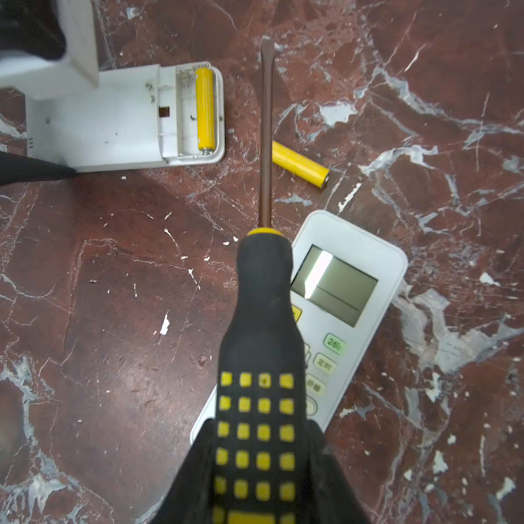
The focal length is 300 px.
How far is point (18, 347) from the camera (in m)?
0.190
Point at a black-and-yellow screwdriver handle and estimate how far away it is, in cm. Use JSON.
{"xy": [259, 472], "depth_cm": 6.4}
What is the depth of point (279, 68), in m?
0.191
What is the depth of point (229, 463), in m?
0.066
